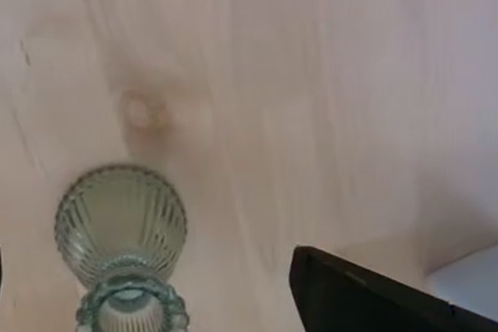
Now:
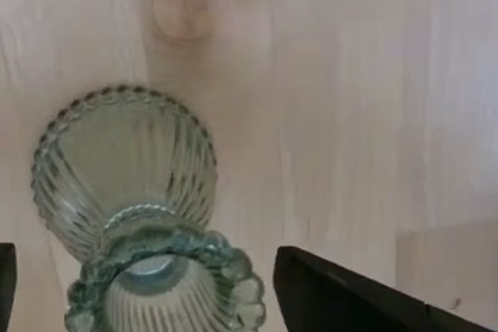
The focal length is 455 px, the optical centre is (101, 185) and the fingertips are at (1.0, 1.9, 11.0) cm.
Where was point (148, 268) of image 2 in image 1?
[128, 295]
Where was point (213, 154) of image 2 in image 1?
[181, 206]
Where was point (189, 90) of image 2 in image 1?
[159, 163]
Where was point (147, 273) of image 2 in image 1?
[128, 298]
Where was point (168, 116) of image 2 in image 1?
[145, 185]
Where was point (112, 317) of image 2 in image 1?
[104, 326]
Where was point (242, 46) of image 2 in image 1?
[193, 130]
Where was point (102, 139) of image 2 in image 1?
[99, 206]
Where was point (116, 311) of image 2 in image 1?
[108, 323]
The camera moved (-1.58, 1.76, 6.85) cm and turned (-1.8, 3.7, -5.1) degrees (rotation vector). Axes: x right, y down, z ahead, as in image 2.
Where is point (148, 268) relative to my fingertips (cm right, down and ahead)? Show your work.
In image 1: (128, 295)
Lens distortion: small
With the camera's turn undone = (128, 295) rotated by (1.8, -3.7, 5.1) degrees = (89, 281)
Shift in x = 89 - 148 = -59 px
Pixels from centre = 89 - 101 = -12 px
Depth = (focal length * move right - pixels from centre * move ahead) / shift = (455 * (-1.58) - (-12) * 6.85) / (-59) = (-718.9 - (-82.2)) / (-59) = -636.7 / (-59) = 10.8 cm
Right of the camera = (x - centre x) * depth / focal length = (148 - 101) * 10.8 / 455 = 1.1 cm
Down from the camera = (y - centre y) * depth / focal length = (268 - 185) * 10.8 / 455 = 2.0 cm
Offset = (right, down, depth) - fingertips = (1.1, 2.0, 10.8) - (1.0, 1.9, 11.0) = (0.1, 0.1, -0.2) cm
Would the fingertips close on that exact spot? yes
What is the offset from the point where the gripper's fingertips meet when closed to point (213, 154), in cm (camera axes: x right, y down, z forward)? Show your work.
In image 1: (181, 206)
Lens distortion: small
With the camera's turn undone = (181, 206) rotated by (1.8, -3.7, 5.1) degrees = (149, 197)
Shift in x = 149 - 213 = -64 px
Pixels from centre = 149 - 101 = 48 px
Depth = (focal length * move right - pixels from centre * move ahead) / shift = (455 * (-1.58) - 48 * 6.85) / (-64) = (-718.9 - 328.8) / (-64) = -1047.7 / (-64) = 16.4 cm
Right of the camera = (x - centre x) * depth / focal length = (213 - 101) * 16.4 / 455 = 4.0 cm
Down from the camera = (y - centre y) * depth / focal length = (154 - 185) * 16.4 / 455 = -1.1 cm
Offset = (right, down, depth) - fingertips = (4.0, -1.1, 16.4) - (1.0, 1.9, 11.0) = (3.0, -3.0, 5.4) cm
Would the fingertips close on that exact spot? no
